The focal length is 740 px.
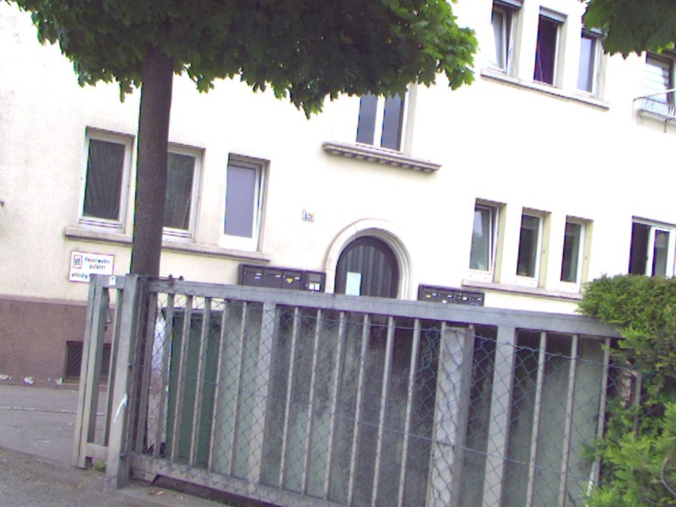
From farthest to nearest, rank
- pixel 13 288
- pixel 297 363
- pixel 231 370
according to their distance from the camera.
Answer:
1. pixel 13 288
2. pixel 231 370
3. pixel 297 363

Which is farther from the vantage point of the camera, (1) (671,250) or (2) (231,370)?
(1) (671,250)

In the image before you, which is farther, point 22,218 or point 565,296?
point 565,296

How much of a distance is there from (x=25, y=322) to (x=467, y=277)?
6.00 meters

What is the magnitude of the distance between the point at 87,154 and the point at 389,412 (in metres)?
6.27

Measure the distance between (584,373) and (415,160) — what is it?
7.17 meters

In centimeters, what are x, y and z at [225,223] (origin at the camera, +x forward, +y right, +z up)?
(945, -143, 35)

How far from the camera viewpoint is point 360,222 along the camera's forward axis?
32.6ft

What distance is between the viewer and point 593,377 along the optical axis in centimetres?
328

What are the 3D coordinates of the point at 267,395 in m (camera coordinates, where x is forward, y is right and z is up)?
(3.95, -0.38, -0.74)

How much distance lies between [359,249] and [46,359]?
179 inches

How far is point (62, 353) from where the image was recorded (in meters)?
8.27

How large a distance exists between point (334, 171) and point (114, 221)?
9.54 ft

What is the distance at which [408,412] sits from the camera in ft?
12.1

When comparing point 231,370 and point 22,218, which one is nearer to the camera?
point 231,370

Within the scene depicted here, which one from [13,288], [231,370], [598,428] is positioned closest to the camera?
[598,428]

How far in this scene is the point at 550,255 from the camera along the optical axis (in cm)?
1146

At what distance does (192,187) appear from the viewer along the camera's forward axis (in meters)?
9.25

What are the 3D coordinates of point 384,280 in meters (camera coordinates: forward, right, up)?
(11.85, 0.74, -0.43)

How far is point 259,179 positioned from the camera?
32.0ft

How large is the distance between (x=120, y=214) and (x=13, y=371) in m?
2.11

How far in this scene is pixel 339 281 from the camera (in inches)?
394

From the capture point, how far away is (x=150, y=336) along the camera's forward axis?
4407 millimetres
